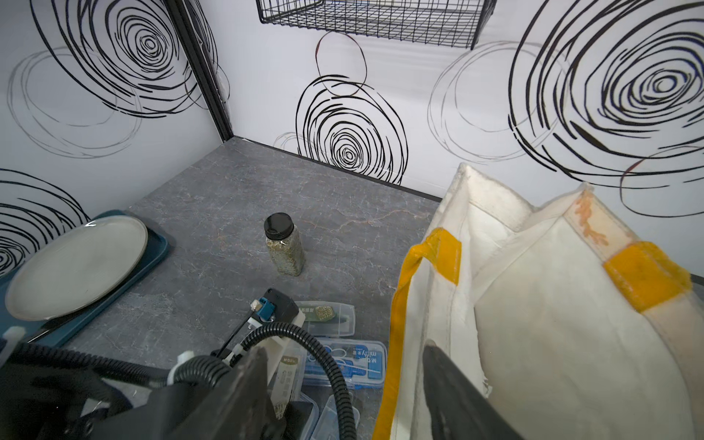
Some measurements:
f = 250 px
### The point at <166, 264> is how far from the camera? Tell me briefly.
The distance from the camera to the point at <166, 264> is 0.455m.

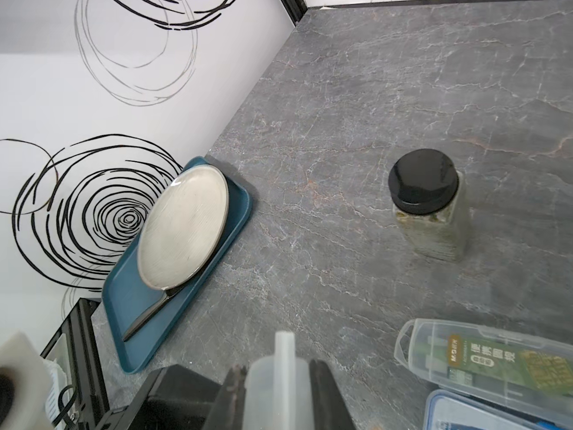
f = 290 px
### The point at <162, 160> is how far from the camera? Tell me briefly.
The distance from the camera to the point at <162, 160> is 0.581m.

